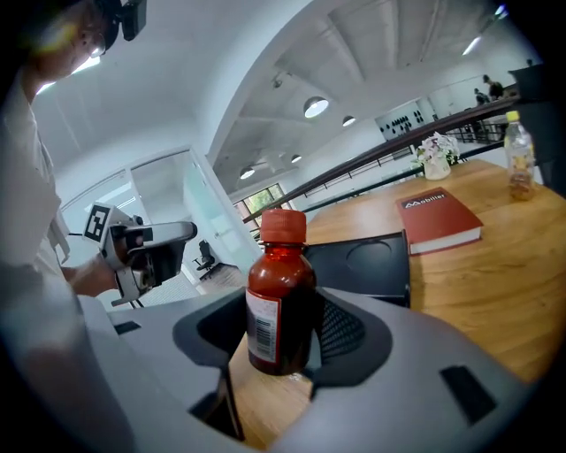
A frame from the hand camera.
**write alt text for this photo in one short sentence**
a gripper's view of a small reddish-brown bottle near a round wooden table, with a person at the left.

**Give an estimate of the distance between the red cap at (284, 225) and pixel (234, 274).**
3.45 m.

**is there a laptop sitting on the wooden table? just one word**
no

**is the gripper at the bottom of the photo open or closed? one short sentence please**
it's partly closed, with its jaws around a bottle.

